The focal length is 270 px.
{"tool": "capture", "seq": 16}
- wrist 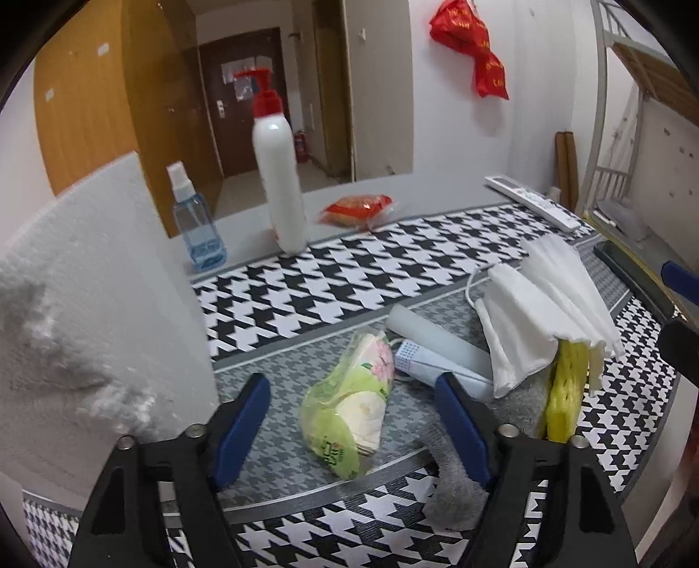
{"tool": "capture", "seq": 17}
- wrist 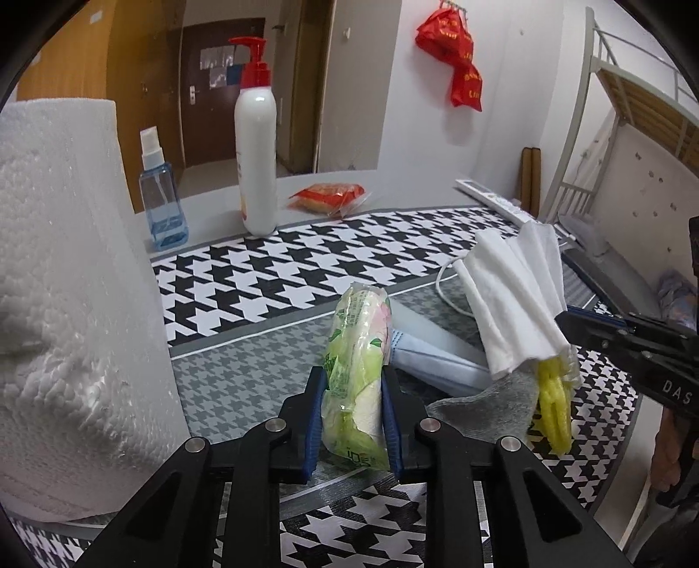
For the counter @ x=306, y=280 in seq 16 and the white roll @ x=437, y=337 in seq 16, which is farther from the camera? the counter
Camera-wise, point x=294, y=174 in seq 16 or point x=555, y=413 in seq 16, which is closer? point x=555, y=413 in seq 16
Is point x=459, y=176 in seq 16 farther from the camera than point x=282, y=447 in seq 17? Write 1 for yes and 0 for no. 1
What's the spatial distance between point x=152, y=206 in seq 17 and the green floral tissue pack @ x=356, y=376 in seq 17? approx. 25 centimetres
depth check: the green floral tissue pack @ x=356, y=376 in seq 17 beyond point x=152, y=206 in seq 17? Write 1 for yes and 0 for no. 0
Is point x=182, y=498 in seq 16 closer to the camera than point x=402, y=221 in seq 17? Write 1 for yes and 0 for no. 1
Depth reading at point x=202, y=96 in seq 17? approx. 218 centimetres
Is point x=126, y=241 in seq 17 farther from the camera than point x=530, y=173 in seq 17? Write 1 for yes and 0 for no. 0
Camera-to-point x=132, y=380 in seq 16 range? approx. 7 centimetres
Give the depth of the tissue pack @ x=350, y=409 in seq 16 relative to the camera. approx. 12 centimetres
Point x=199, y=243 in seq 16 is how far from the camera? approx. 26 centimetres
